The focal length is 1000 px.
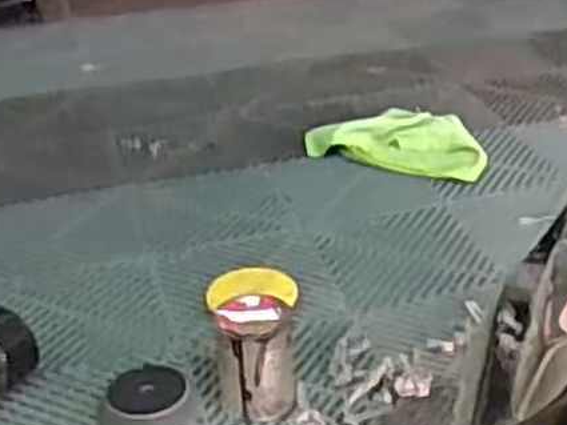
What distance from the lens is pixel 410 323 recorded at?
110.9 centimetres

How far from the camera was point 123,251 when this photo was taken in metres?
1.268

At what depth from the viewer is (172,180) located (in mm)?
1425

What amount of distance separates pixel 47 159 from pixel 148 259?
0.351 metres

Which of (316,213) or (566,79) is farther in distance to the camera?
(566,79)

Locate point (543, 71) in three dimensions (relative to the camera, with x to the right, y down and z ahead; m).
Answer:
(0.465, -0.253, 1.771)

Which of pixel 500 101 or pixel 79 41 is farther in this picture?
pixel 79 41

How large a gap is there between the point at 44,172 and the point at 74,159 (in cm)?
4.9

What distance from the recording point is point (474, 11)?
1927 millimetres

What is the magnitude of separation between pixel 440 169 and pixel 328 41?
530mm

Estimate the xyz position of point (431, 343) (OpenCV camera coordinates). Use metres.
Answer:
(0.159, 0.140, 1.060)

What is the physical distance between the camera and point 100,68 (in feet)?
5.734

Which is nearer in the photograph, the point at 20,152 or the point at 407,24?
the point at 20,152

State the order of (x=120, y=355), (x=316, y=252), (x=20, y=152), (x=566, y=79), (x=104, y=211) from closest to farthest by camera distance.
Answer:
1. (x=120, y=355)
2. (x=316, y=252)
3. (x=104, y=211)
4. (x=20, y=152)
5. (x=566, y=79)

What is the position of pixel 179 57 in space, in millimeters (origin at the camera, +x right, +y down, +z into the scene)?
(-181, -272, 1818)

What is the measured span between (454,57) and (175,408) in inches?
38.69

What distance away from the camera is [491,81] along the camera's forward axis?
1705mm

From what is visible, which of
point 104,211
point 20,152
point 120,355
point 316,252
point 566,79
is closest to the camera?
point 120,355

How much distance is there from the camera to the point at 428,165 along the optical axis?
139.3 centimetres

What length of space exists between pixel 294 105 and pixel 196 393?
72.0 cm

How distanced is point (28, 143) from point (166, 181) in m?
0.272

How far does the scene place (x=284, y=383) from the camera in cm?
95.7

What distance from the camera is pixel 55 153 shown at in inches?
60.19
